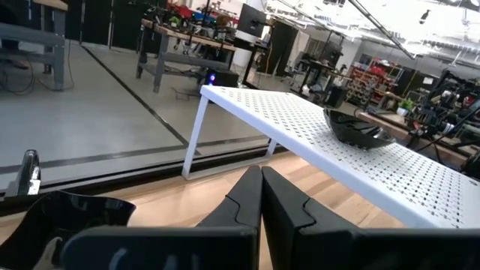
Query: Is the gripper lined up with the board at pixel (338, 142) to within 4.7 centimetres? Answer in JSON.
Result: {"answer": false}
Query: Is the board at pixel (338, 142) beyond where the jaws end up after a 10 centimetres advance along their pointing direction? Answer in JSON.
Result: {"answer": true}
